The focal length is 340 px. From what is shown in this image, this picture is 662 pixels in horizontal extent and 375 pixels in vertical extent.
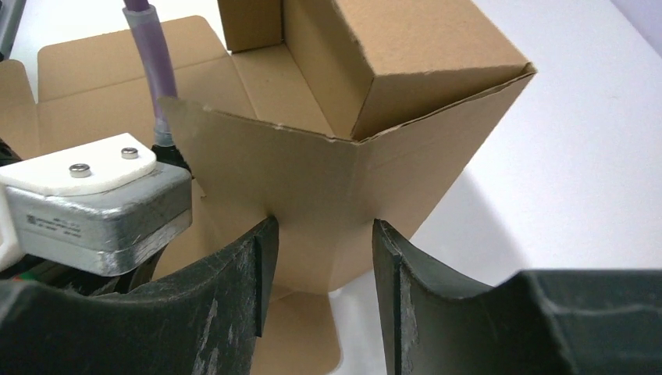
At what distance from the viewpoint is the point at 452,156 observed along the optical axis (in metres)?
0.14

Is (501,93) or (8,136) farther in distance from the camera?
(8,136)

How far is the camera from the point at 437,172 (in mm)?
151

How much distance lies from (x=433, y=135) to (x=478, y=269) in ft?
0.58

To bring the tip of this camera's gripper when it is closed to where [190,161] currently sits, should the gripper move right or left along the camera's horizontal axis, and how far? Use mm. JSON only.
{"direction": "left", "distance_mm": 50}

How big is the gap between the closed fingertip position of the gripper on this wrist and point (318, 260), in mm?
39

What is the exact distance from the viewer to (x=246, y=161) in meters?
0.12

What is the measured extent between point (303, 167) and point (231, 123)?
0.089ft

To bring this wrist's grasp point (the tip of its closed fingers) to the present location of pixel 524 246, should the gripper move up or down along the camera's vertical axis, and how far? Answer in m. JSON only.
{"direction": "down", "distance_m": 0.030}

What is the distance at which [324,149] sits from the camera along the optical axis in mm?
106

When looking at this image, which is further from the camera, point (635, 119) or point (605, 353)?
point (635, 119)

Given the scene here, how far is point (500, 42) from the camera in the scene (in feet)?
0.41

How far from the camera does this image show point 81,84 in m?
0.32

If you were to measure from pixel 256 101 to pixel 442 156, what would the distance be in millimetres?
224

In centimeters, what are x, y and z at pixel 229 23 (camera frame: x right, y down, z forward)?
(-10.3, -15.5, 32.2)

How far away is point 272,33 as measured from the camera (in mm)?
342

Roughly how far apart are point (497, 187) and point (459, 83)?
204 millimetres

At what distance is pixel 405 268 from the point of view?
0.09 m

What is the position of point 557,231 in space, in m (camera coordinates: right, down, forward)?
(0.182, 0.038, 0.277)

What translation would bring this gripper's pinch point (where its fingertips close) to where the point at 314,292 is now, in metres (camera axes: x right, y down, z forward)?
(-0.010, 0.055, 0.085)

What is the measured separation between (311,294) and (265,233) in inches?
4.93

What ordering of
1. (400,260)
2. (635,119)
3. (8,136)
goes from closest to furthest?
(400,260) → (8,136) → (635,119)

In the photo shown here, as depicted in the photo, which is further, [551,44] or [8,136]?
[551,44]

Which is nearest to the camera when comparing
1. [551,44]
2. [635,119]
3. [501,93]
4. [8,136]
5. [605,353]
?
[605,353]

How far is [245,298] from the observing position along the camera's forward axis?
0.10 metres

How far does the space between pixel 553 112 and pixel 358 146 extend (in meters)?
0.32

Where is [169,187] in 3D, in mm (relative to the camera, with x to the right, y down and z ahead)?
(-58, 1, 117)
